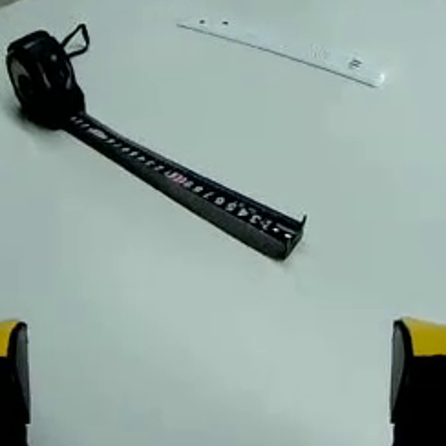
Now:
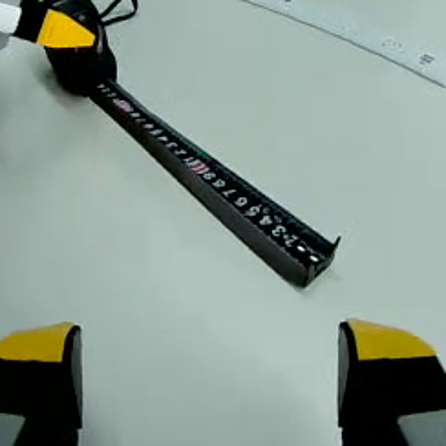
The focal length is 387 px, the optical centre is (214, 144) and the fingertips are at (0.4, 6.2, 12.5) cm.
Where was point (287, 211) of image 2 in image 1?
[259, 202]
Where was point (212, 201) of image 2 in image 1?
[195, 204]
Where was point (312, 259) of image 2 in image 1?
[287, 236]
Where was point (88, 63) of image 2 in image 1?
[60, 98]
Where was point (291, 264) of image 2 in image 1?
[271, 243]
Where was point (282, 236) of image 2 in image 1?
[259, 222]
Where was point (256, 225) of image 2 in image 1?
[236, 217]
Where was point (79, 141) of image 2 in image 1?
[57, 170]
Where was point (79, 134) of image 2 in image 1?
[56, 163]
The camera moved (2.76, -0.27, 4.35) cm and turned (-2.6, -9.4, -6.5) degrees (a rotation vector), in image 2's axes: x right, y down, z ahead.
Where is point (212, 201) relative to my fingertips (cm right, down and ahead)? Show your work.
Same point in image 1: (195, 204)
Lens distortion: small
Corrected for the turn = (195, 204) rotated by (2.6, 9.4, 6.5) degrees = (253, 187)
Parallax in x = 253 − 212 = 41 px
Pixels from centre = 253 − 214 = 39 px
Depth = (focal length × move right − pixels from centre × move ahead) / parallax = (387 × 2.76 − 39 × 4.35) / 41 = (1068.12 − 169.65) / 41 = 898.47 / 41 = 21.9 cm
Right of the camera = (x − centre x) × depth / focal length = (212 − 214) × 21.9 / 387 = -0.1 cm
Down from the camera = (y − centre y) × depth / focal length = (201 − 144) × 21.9 / 387 = 3.2 cm
Offset = (right, down, depth) − fingertips = (-0.1, 3.2, 21.9) − (0.4, 6.2, 12.5) = (-0.5, -3.0, 9.4) cm
Between the fingers? no
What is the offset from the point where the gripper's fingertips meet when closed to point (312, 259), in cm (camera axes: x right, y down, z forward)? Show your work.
Same point in image 1: (287, 236)
Lens distortion: too large to triangulate
Depth by eye ≈ 18.7 cm
Right of the camera ≈ 5.0 cm
Down from the camera ≈ 5.9 cm
Offset = (right, down, depth) − fingertips = (5.0, 5.9, 18.7) − (0.4, 6.2, 12.5) = (4.6, -0.3, 6.2) cm
Between the fingers? no
